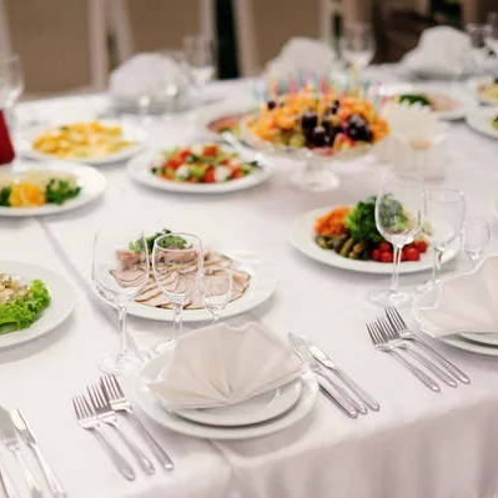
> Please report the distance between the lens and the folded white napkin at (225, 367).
5.7 ft, roughly.
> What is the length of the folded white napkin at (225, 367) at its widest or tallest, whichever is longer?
That's around 0.6 ft.
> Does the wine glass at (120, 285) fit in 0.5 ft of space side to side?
Yes
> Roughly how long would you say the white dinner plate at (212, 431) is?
It's about 0.7 ft long.
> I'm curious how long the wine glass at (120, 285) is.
0.7 ft or so.
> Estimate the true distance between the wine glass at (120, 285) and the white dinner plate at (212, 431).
Around 0.9 ft, point to point.
